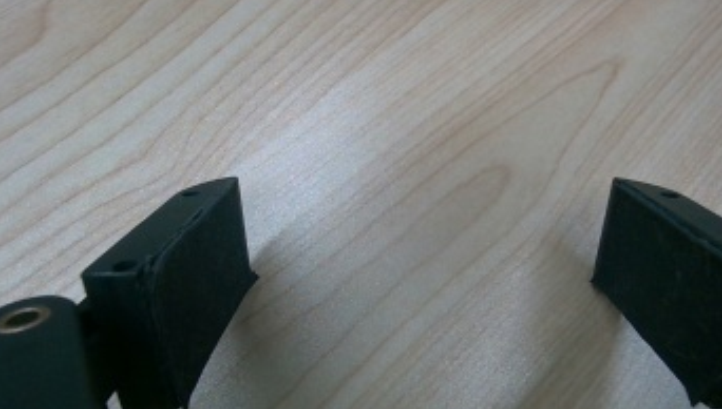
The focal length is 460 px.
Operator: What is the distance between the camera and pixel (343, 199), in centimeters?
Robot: 11.4cm
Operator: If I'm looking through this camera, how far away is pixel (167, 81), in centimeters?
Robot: 13.2cm
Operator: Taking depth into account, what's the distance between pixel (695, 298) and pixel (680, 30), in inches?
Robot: 4.0in
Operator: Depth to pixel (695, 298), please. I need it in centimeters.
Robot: 7.0cm
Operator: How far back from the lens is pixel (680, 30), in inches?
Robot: 5.2in
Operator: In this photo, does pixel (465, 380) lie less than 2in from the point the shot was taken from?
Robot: No
